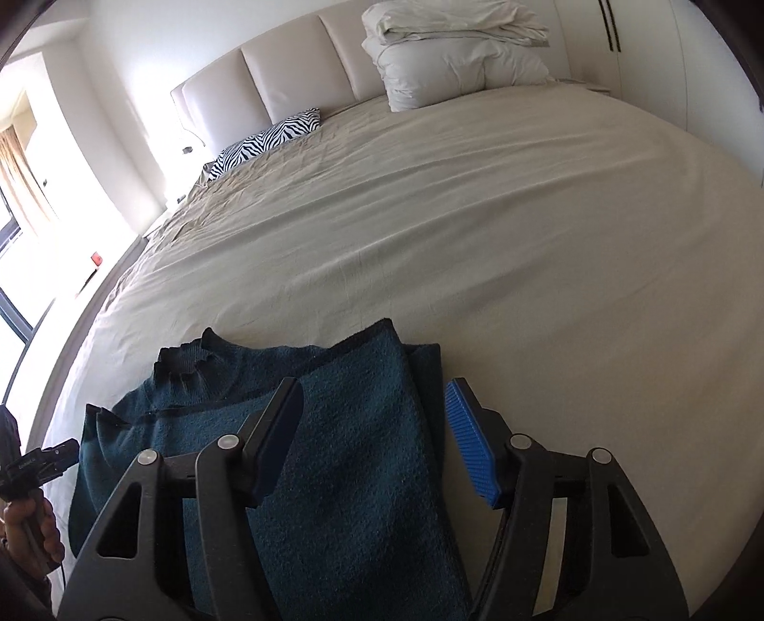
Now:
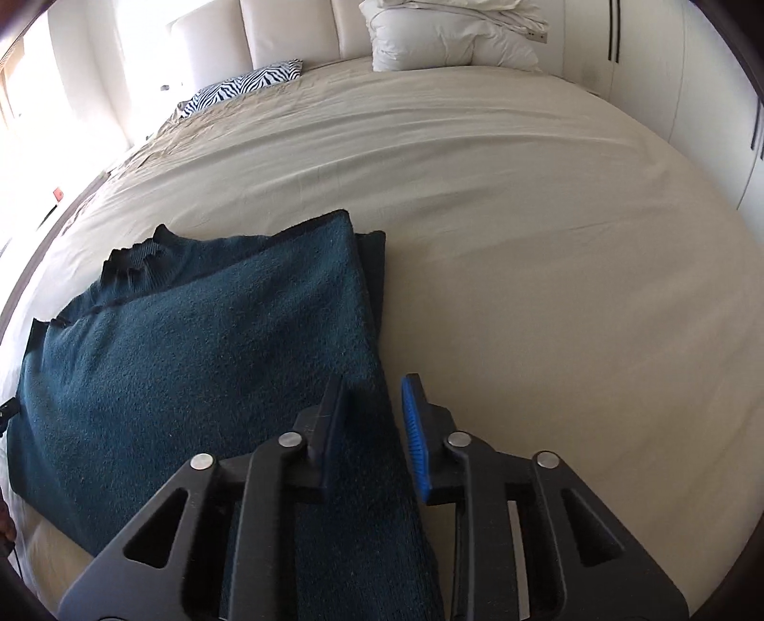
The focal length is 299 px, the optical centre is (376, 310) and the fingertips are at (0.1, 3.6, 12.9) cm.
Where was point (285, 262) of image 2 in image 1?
[337, 386]
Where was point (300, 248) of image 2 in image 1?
[350, 368]
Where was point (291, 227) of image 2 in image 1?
[336, 344]
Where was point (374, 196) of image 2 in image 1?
[422, 288]
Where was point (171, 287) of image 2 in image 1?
[226, 402]
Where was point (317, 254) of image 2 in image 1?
[369, 376]
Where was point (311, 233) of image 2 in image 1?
[358, 351]
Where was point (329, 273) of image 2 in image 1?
[384, 401]
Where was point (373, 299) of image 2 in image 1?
[432, 429]
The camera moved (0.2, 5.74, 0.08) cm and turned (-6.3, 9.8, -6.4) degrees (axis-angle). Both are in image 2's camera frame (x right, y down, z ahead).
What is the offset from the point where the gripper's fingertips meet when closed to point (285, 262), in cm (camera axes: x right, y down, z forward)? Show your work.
Match in image 1: (337, 386)
Lens distortion: small
Corrected for the turn = (337, 386) rotated by (6.3, -9.8, 6.4) degrees = (278, 346)
Shift in y = 346 - 262 = 84 px
Pixels from centre = 346 - 310 = 36 px
Depth = (focal length * move down - pixels from centre * move ahead) / shift = (299 * 5.74 - 36 * 0.08) / 84 = (1716.26 - 2.88) / 84 = 1713.38 / 84 = 20.4 cm
Right of the camera: about -6.5 cm
Down from the camera: about -3.4 cm
Offset = (right, down, depth) - fingertips = (-6.5, -3.4, 20.4) - (0.1, 3.6, 12.9) = (-6.6, -7.0, 7.5) cm
Is that point where the fingertips would close? no
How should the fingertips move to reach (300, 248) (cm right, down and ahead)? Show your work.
Match in image 1: (350, 368)
Lens distortion: small
Corrected for the turn = (350, 368) rotated by (6.3, -9.8, 6.4) degrees = (293, 330)
Shift in y = 330 - 248 = 82 px
Pixels from centre = 330 - 310 = 20 px
Depth = (focal length * move down - pixels from centre * move ahead) / shift = (299 * 5.74 - 20 * 0.08) / 82 = (1716.26 - 1.6) / 82 = 1714.66 / 82 = 20.9 cm
Right of the camera: about -5.5 cm
Down from the camera: about -4.5 cm
Offset = (right, down, depth) - fingertips = (-5.5, -4.5, 20.9) - (0.1, 3.6, 12.9) = (-5.6, -8.1, 8.0) cm
Is that point where the fingertips would close? no
